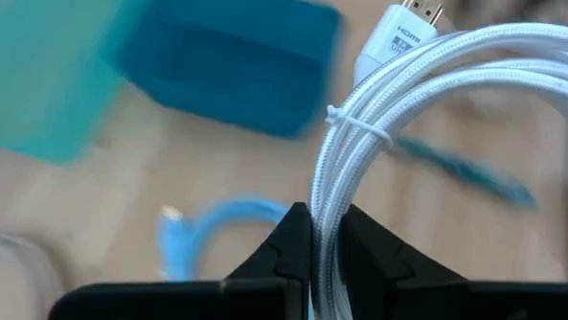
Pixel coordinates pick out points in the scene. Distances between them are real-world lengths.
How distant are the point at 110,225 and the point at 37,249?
60 mm

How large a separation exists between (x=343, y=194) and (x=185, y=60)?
0.304 m

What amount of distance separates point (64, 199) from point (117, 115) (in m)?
0.092

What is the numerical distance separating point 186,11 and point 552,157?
0.431m

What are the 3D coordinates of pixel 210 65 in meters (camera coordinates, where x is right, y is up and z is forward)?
(-0.081, 0.103, 0.342)

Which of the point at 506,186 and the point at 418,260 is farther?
the point at 506,186

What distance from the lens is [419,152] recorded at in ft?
1.062

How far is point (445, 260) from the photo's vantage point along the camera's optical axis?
29.0 cm

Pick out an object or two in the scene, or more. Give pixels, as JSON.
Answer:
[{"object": "white cable coil", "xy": [435, 90]}]

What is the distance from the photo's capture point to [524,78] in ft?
0.282

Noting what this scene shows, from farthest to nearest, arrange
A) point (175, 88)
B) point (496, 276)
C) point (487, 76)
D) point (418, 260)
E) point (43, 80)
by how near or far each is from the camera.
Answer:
point (43, 80) > point (496, 276) > point (175, 88) > point (487, 76) > point (418, 260)

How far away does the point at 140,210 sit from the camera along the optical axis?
0.287 m

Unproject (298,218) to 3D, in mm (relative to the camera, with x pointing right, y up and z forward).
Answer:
(4, -17, 92)

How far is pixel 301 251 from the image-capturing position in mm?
71

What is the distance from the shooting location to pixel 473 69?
8.8 centimetres

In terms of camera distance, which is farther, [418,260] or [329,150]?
[329,150]

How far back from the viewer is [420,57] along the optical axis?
0.292 feet

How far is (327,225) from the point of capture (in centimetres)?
9.1
